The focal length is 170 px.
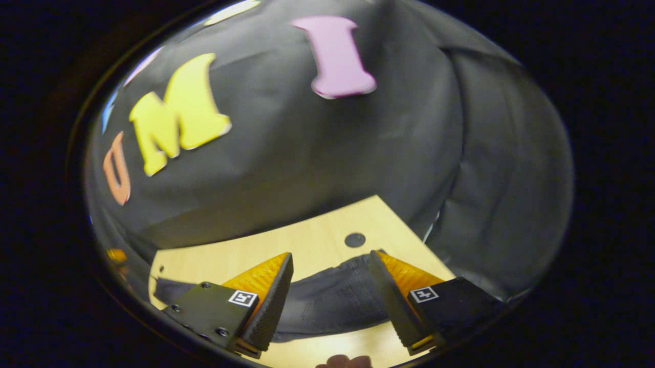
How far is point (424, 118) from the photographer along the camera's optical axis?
0.454 meters

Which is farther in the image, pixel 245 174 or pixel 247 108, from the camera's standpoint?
pixel 245 174

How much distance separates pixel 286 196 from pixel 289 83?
355 millimetres

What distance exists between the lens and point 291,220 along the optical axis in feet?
1.725

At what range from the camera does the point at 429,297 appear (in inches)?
2.09

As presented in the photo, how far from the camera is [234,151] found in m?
0.360

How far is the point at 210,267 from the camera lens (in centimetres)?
38.9

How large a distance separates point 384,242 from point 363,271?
10.6 cm

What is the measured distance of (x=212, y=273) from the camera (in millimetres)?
366

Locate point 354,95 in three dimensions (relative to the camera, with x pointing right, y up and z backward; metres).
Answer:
(0.068, 0.283, -0.375)

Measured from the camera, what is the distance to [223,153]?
0.355 meters

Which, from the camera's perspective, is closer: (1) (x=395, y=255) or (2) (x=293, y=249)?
(1) (x=395, y=255)

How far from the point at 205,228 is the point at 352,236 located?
49.7cm

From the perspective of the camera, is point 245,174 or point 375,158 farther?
point 375,158

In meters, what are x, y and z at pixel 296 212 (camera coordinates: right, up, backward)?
(-0.103, -0.088, -0.513)

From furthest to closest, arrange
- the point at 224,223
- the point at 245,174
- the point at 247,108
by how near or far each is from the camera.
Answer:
the point at 224,223 > the point at 245,174 > the point at 247,108

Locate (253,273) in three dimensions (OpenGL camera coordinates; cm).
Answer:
(-5.4, -7.0, -9.5)

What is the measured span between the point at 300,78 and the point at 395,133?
1.107 feet

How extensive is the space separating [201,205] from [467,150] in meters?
1.000

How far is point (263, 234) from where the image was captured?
51.0 centimetres

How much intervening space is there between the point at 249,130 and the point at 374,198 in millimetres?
457

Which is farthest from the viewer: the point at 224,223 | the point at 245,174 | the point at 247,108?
the point at 224,223

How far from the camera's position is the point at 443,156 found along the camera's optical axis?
1.709ft
